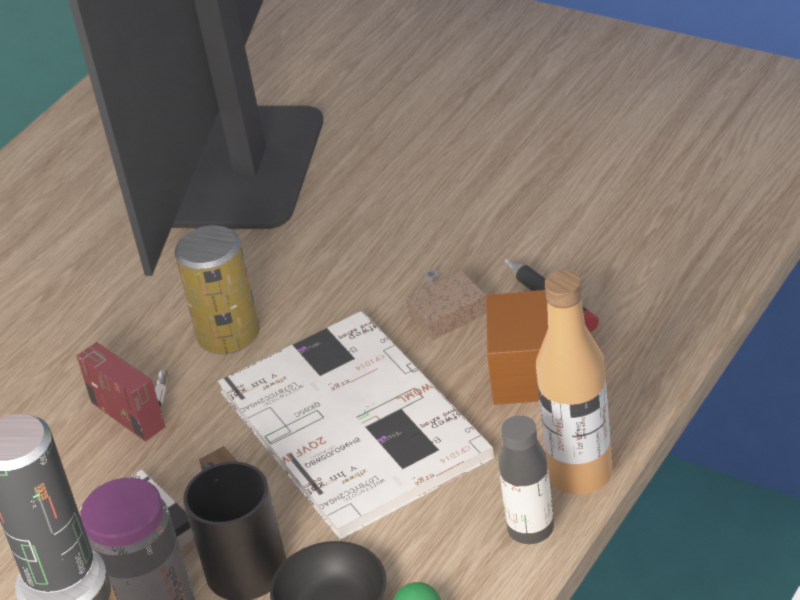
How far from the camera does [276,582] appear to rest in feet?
5.56

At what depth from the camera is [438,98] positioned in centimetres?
226.3

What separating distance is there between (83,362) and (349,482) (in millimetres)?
302

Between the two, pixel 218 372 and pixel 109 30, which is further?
pixel 218 372

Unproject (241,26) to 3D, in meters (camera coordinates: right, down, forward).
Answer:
(-0.181, -0.312, 2.201)

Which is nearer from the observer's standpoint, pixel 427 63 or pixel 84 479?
pixel 84 479

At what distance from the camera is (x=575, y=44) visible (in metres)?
2.31

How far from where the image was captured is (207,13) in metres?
2.04

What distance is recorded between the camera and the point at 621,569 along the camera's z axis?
265.2cm

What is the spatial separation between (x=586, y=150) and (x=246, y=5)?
1.397 ft

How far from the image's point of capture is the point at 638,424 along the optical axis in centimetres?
182.2

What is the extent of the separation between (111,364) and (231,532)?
0.29m

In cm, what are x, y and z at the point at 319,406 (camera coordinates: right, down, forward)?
(-7.8, 10.3, 187.2)

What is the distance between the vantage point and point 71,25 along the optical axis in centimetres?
389.9

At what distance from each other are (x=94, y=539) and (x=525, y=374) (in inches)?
17.93

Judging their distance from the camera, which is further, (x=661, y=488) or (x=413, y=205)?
(x=661, y=488)

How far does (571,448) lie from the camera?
172.6cm
